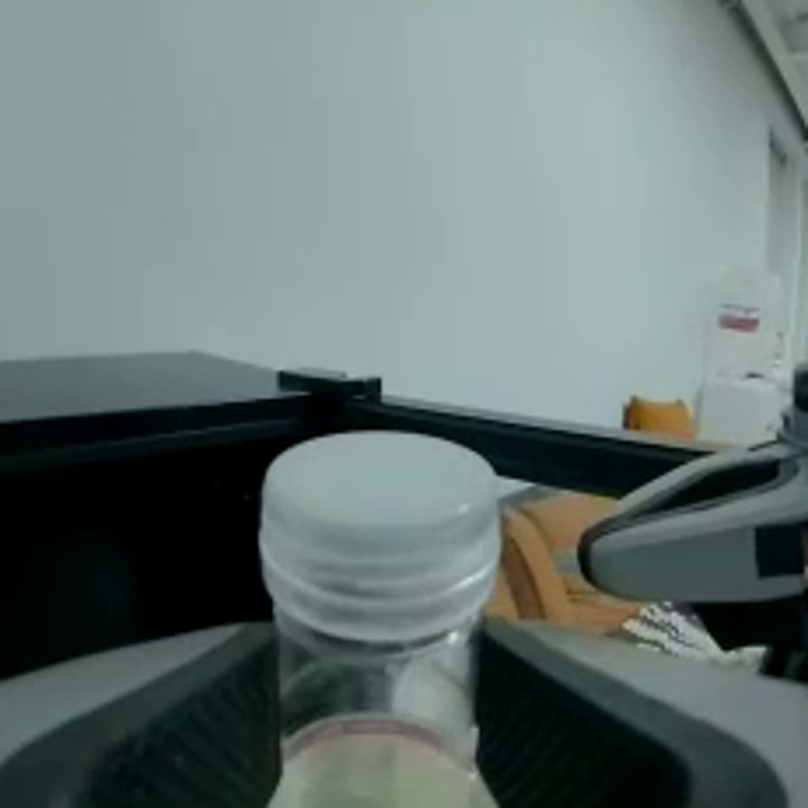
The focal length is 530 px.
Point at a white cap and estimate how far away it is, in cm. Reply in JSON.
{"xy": [376, 522], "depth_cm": 8.8}
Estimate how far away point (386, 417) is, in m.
0.409
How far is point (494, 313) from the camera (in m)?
1.122
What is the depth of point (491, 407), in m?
1.162
